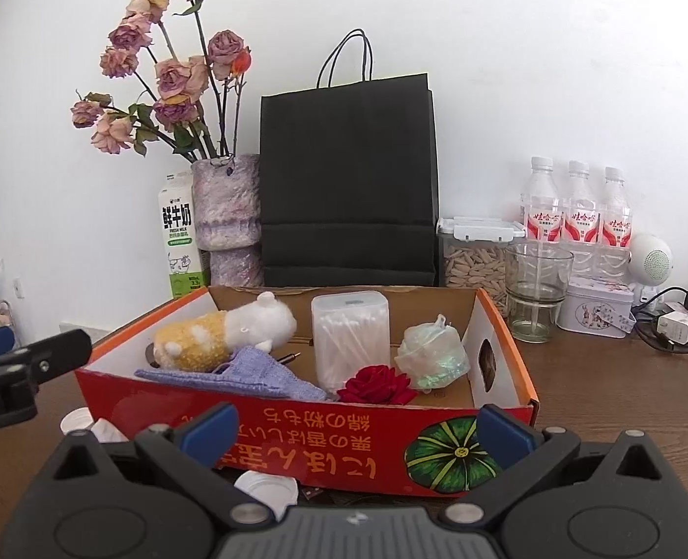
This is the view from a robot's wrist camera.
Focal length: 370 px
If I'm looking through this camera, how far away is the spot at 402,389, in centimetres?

26.1

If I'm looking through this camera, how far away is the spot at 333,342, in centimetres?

29.7

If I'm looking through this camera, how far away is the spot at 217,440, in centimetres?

10.5

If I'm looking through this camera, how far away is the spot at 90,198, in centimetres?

80.8

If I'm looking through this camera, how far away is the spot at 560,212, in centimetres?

45.6

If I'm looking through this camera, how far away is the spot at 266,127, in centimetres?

50.3

